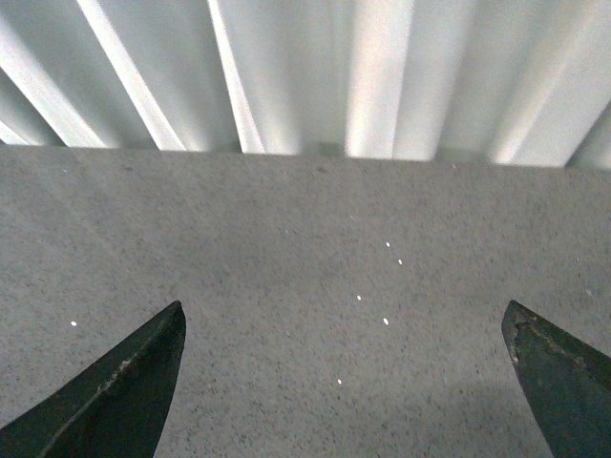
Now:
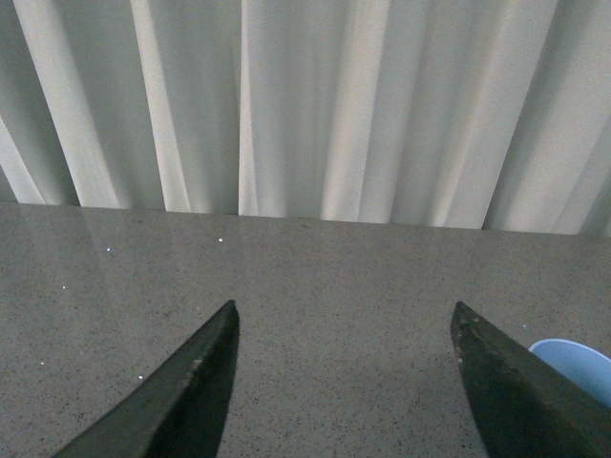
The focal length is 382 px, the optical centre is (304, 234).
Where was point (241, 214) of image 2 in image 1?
[244, 150]
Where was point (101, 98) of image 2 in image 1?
[29, 17]
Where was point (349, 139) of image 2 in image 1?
[376, 58]
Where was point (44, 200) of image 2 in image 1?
[26, 141]
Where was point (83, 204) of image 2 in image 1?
[68, 144]
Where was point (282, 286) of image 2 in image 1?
[284, 273]
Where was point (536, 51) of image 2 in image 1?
out of view
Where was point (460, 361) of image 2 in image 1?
on the gripper
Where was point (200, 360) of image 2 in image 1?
on the gripper
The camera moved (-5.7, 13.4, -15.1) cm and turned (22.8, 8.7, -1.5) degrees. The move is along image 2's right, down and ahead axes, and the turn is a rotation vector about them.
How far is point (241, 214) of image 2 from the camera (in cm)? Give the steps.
Match in image 1: (244, 150)
Lens distortion: small
With the camera's turn undone = (244, 150) rotated by (-22.8, -8.7, 1.5) degrees = (183, 302)
Parallax in y = 302 - 214 = 88 px
Pixels from centre = 302 - 234 = 68 px
Depth = (focal length * move down - pixels from centre * move ahead) / parallax = (382 * 13.4 - 68 * (-15.1)) / 88 = (5118.8 - (-1026.8)) / 88 = 6145.6 / 88 = 69.8 cm
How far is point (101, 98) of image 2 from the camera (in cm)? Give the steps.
Match in image 1: (29, 17)
Lens distortion: small
With the camera's turn undone = (29, 17) rotated by (-22.8, -8.7, 1.5) degrees = (-18, 167)
Parallax in x = -18 - 101 = -119 px
Pixels from centre = -18 - 304 = -322 px
Depth = (focal length * move right - pixels from centre * move ahead) / parallax = (382 * (-5.7) - (-322) * (-15.1)) / (-119) = (-2177.4 - 4862.2) / (-119) = -7039.6 / (-119) = 59.2 cm
